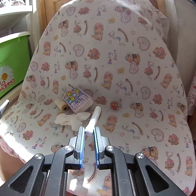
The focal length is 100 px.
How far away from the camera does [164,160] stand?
0.413 feet

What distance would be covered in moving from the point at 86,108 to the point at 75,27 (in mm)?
224

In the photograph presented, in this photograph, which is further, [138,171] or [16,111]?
[16,111]

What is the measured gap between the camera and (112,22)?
0.582ft

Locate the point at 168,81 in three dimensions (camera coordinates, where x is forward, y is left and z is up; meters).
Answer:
(0.224, -0.203, 0.051)

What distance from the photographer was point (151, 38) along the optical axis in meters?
0.178

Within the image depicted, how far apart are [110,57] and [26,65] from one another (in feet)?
1.602

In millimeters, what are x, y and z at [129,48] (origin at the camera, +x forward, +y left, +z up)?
(212, -79, 123)

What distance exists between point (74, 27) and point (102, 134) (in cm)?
27.9

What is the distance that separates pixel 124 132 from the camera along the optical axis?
7.67 inches

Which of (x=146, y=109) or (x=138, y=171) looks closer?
(x=138, y=171)

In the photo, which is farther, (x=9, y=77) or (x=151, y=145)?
(x=9, y=77)

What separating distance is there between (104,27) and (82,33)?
0.209ft

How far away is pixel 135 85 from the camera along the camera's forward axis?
0.259 meters

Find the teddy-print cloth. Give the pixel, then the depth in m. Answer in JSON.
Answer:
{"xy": [120, 68], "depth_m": 0.248}

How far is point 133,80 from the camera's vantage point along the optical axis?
25.5cm

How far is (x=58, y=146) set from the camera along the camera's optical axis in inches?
6.57

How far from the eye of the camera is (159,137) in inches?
6.71
